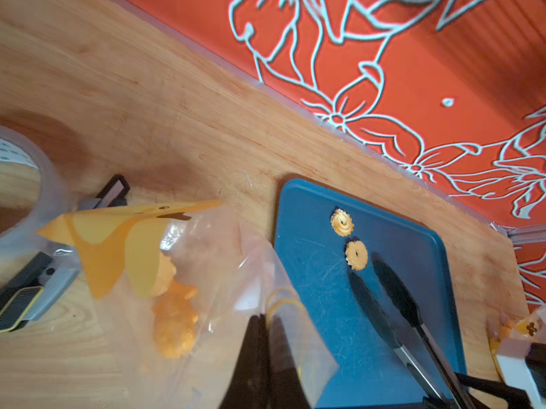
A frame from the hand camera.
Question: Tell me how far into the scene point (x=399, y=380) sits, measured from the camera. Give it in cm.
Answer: 33.3 centimeters.

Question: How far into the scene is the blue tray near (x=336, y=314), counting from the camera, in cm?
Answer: 31.2 centimeters.

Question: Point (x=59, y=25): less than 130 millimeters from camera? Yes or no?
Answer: No.

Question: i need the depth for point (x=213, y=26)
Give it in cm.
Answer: 31.8 centimeters.

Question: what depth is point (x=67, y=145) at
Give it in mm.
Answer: 220 millimeters.

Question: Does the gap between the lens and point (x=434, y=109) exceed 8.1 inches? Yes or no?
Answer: Yes.

